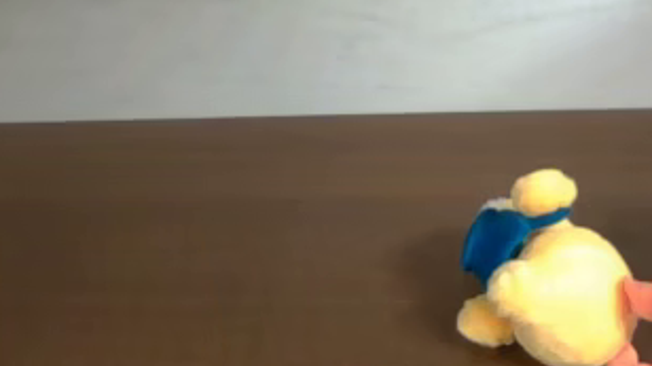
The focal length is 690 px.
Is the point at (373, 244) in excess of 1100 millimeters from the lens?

No

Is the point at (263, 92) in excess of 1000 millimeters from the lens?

No

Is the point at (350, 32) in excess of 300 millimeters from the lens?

Yes

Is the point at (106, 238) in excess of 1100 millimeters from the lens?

No

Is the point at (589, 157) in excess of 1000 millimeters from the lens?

No

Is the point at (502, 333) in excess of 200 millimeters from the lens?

Yes

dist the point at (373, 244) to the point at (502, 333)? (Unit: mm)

About 128 millimeters

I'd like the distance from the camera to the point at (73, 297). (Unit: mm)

About 418 millimeters

